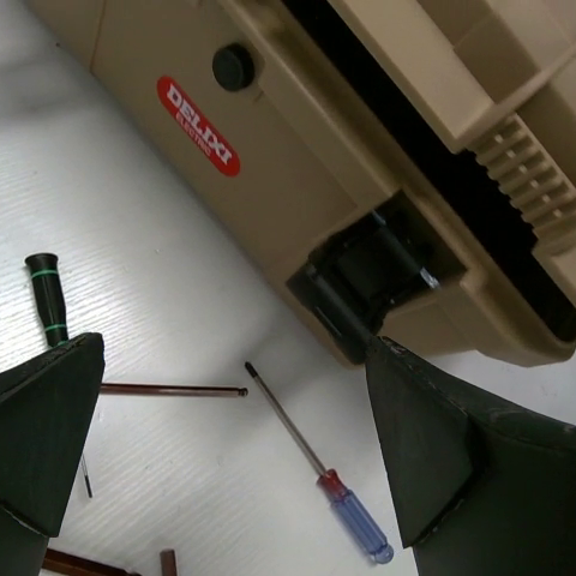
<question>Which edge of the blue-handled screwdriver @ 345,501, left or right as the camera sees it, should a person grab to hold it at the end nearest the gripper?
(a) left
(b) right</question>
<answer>a</answer>
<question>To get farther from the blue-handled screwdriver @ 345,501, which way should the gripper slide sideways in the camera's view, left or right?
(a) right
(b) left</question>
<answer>b</answer>
